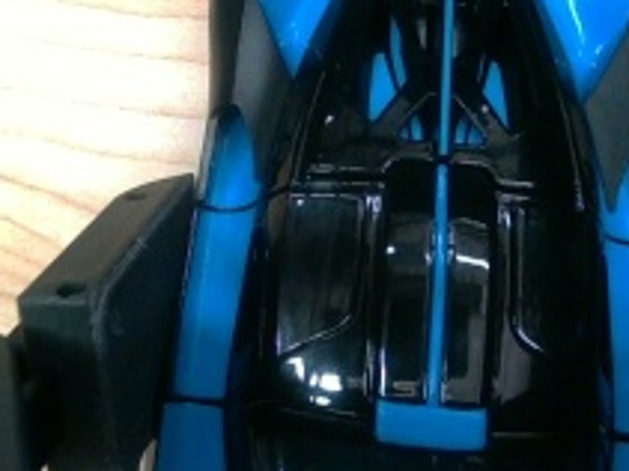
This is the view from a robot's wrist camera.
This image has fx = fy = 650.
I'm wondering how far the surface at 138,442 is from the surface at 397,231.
Around 3.9 centimetres, point to point.
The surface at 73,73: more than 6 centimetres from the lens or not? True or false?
true
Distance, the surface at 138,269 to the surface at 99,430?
Looks like 1.7 centimetres.
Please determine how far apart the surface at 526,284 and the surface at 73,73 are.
I'd say 8.8 centimetres.
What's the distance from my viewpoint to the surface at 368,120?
Around 8.6 centimetres.
